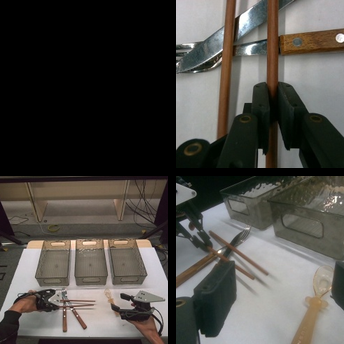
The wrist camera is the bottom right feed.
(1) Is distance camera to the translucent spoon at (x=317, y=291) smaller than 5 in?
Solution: no
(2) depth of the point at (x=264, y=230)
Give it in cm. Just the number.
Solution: 35.0
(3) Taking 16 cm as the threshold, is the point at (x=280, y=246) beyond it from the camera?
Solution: yes
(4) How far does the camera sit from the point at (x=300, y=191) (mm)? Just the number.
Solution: 328
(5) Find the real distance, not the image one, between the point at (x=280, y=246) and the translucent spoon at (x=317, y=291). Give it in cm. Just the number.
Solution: 12.2
